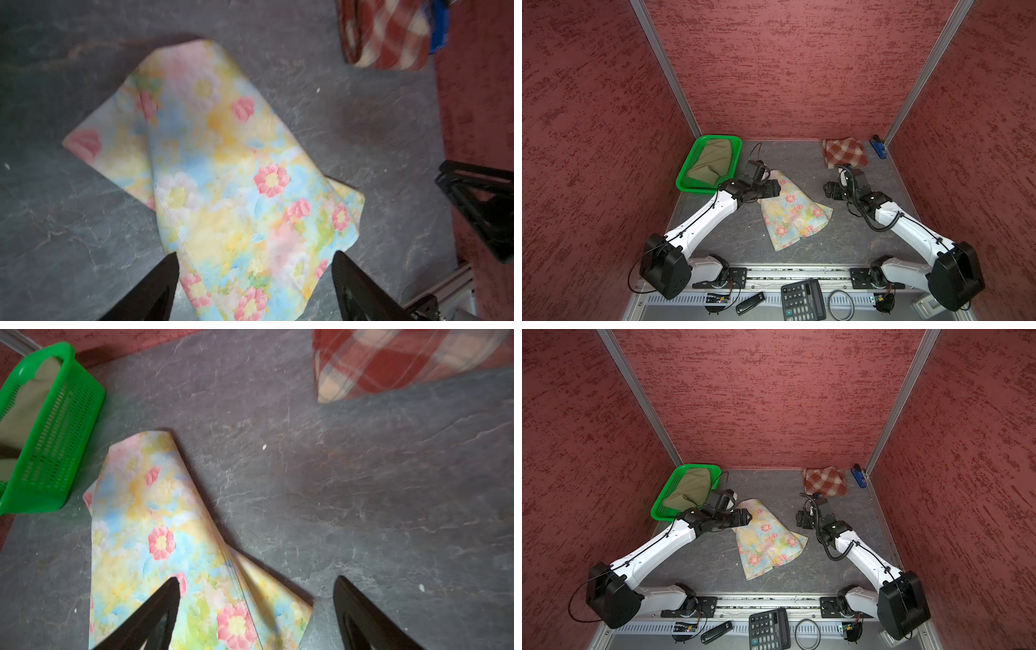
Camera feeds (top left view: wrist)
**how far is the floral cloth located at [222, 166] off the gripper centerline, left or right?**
Left 3.8 cm

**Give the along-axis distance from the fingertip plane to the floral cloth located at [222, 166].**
13.7 cm

